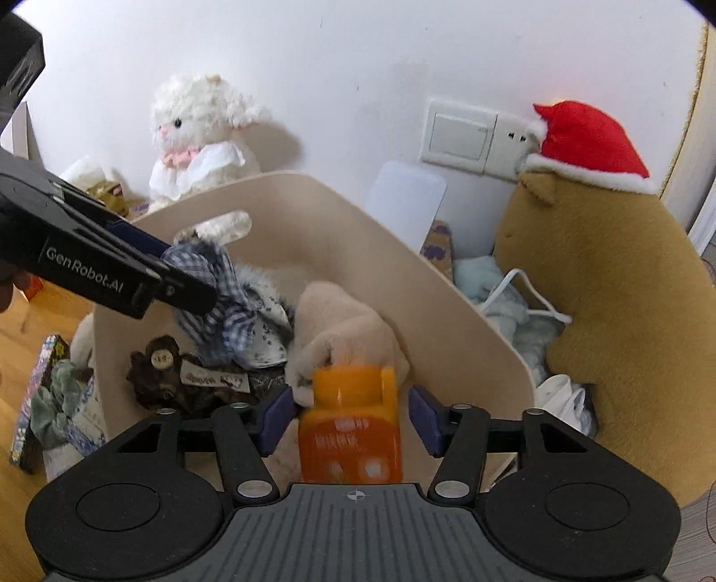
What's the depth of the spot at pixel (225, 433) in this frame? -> Around 7.8 cm
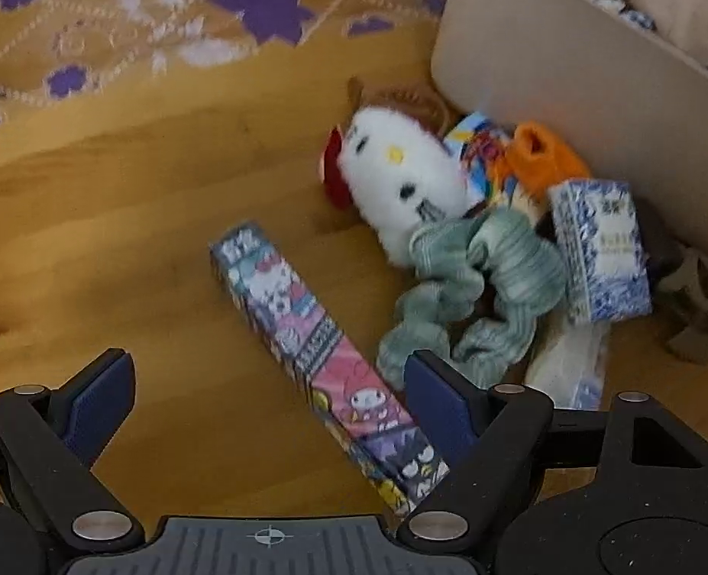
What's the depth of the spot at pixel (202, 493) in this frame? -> Around 21.0 cm
